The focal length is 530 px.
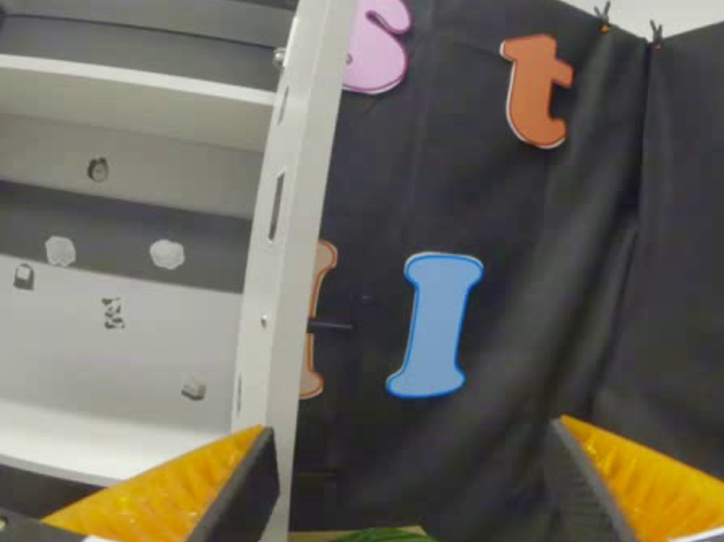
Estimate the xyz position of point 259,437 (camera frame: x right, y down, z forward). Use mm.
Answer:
(-32, 59, 152)

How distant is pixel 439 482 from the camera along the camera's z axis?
0.992 m

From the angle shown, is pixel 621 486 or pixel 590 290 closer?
pixel 621 486

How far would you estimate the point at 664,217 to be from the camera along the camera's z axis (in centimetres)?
93.0

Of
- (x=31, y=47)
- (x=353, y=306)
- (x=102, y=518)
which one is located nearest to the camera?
(x=102, y=518)

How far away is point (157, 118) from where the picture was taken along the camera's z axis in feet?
1.919

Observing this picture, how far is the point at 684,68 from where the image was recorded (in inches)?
35.15

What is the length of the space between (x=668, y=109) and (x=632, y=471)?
1.115 meters

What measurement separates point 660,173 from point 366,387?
2.553 feet

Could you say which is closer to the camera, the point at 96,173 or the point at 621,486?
the point at 621,486

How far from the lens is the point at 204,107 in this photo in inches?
20.39

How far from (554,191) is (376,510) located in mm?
823

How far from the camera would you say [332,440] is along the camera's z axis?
0.924 metres

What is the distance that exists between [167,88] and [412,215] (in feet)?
1.736

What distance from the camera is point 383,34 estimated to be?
2.730 ft

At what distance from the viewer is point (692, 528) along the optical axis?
8.1 centimetres

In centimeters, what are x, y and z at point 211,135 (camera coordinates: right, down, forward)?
(-20.4, -20.1, 65.0)

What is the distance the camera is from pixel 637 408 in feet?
3.046

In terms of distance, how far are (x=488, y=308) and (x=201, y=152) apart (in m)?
0.600

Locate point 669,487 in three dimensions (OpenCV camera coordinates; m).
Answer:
(0.072, 0.063, 0.100)

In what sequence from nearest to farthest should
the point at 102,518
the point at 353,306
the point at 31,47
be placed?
1. the point at 102,518
2. the point at 31,47
3. the point at 353,306

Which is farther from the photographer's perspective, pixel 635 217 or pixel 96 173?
pixel 635 217

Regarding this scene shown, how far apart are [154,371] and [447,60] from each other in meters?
0.791
